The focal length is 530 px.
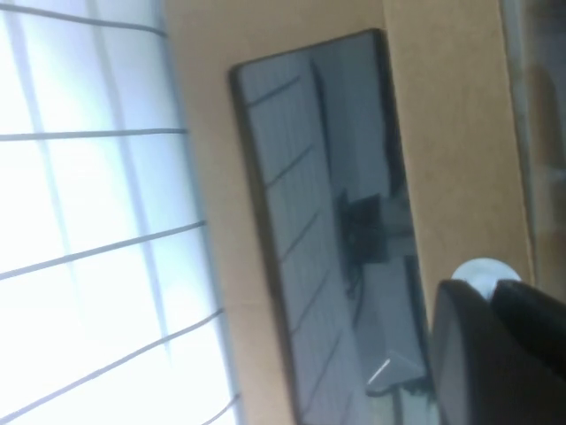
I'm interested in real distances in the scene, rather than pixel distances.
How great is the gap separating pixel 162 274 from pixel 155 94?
0.09 meters

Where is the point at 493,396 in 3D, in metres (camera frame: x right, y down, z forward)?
(0.025, 0.021, 0.063)

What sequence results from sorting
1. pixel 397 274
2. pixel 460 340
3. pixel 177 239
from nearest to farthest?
pixel 460 340 < pixel 397 274 < pixel 177 239

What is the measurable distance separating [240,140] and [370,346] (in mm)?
114

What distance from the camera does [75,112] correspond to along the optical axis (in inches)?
8.72

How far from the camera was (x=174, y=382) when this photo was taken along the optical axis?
253mm

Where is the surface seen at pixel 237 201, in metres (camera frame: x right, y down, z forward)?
(-0.019, -0.008, 0.260)

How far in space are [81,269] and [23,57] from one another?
0.277ft

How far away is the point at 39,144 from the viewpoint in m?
0.21

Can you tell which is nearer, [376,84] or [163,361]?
[376,84]

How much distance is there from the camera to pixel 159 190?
0.839ft

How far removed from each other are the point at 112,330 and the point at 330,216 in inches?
4.19

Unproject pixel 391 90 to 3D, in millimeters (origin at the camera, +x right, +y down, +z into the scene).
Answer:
(46, -52, 216)

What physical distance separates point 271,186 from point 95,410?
12.2 cm

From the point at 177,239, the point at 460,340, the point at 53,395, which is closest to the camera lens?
the point at 460,340

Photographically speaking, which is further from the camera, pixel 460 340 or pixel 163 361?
pixel 163 361

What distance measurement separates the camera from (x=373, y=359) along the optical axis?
246 millimetres

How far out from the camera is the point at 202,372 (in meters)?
0.27

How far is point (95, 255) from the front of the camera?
0.22 meters

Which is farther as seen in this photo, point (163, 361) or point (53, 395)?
point (163, 361)

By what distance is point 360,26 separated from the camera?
0.22m

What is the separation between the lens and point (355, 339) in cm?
24.9
